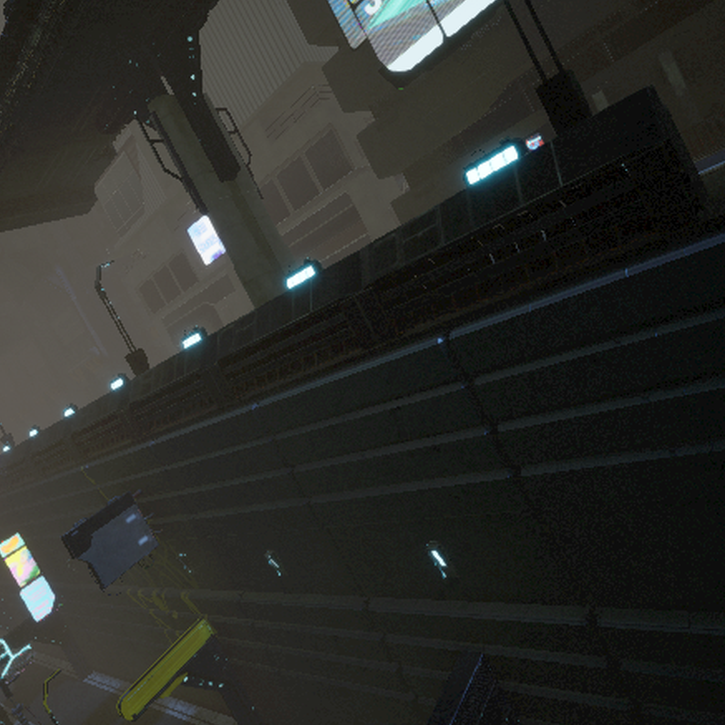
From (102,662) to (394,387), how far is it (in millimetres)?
31556

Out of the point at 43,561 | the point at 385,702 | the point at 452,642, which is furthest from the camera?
the point at 43,561

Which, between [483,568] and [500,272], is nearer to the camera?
[500,272]

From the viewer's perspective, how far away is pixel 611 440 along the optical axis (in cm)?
869

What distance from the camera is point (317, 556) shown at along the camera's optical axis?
15.1 metres

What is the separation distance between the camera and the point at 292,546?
1561 centimetres

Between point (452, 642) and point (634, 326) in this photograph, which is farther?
point (452, 642)

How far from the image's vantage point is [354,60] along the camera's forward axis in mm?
19290

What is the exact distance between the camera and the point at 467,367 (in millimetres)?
9588

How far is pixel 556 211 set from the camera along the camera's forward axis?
8.18 metres

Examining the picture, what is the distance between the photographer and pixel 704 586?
9.15m

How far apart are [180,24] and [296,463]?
505 inches

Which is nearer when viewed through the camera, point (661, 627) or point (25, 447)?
point (661, 627)

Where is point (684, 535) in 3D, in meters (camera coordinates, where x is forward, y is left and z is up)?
(8.95, -5.12, -2.70)

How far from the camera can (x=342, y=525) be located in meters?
13.5

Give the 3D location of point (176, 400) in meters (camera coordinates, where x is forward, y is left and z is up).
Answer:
(17.15, 6.03, -1.16)

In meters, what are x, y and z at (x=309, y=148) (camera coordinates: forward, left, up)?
(27.52, 2.90, 11.58)

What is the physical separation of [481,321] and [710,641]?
6.33 m

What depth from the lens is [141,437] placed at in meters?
18.9

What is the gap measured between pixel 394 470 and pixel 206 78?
2741cm

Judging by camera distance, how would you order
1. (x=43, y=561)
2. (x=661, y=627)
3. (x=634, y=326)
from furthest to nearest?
(x=43, y=561) > (x=661, y=627) > (x=634, y=326)

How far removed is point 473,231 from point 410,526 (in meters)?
6.92

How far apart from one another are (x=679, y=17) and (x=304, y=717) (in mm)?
25427
